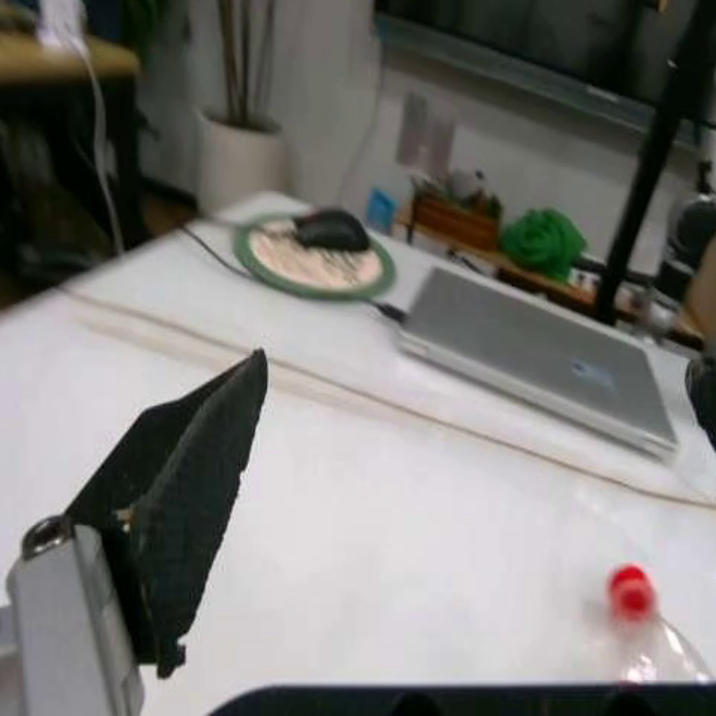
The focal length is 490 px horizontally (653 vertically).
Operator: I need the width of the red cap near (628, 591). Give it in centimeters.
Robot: To grasp the red cap near (628, 591), the gripper must open about 2.9 centimeters.
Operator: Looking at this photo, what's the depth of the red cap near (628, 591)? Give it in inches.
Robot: Seen from the camera, the red cap near (628, 591) lies at a depth of 13.0 inches.
